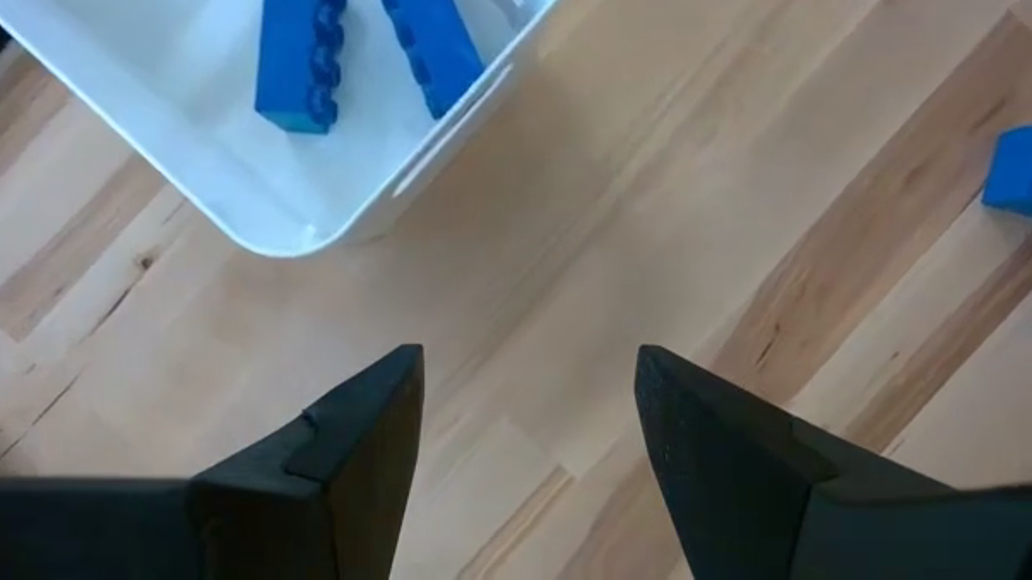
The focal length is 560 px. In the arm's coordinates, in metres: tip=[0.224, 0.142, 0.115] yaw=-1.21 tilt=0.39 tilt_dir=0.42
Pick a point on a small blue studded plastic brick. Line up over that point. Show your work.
Small blue studded plastic brick: pixel (1003, 185)
Going straight down, the gripper lands at: (521, 333)
Offset right in the picture ≈ 0.201 m
Offset up in the picture ≈ 0.062 m
Picture right, in the arm's axes = (cos(yaw), sin(yaw)) = (cos(-1.21), sin(-1.21)) = (0.353, -0.936)
Picture up, in the arm's axes = (-sin(yaw), cos(yaw)) = (0.936, 0.353)
Move = offset right * picture right + offset up * picture up = 0.201 * (0.353, -0.936) + 0.062 * (0.936, 0.353) = (0.129, -0.166) m
New position = tip + move = (0.224, 0.142) + (0.129, -0.166) = (0.353, -0.024) m
Length of the move = sqrt(0.129^2 + (-0.166)^2) = 0.210 m
Lined up before the move (within 0.02 m)? 0.210 >= 0.02, so no
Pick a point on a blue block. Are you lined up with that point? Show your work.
Blue block: pixel (315, 47)
Going straight down, the gripper lands at: (521, 333)
Offset right in the picture ≈ -0.078 m
Offset up in the picture ≈ 0.112 m
Picture right, in the arm's axes = (cos(yaw), sin(yaw)) = (cos(-1.21), sin(-1.21)) = (0.353, -0.936)
Picture up, in the arm's axes = (-sin(yaw), cos(yaw)) = (0.936, 0.353)
Move = offset right * picture right + offset up * picture up = -0.078 * (0.353, -0.936) + 0.112 * (0.936, 0.353) = (0.077, 0.113) m
New position = tip + move = (0.224, 0.142) + (0.077, 0.113) = (0.301, 0.255) m
Length of the move = sqrt(0.077^2 + 0.113^2) = 0.137 m
Lined up (within 0.02 m)? 0.137 >= 0.02, so no
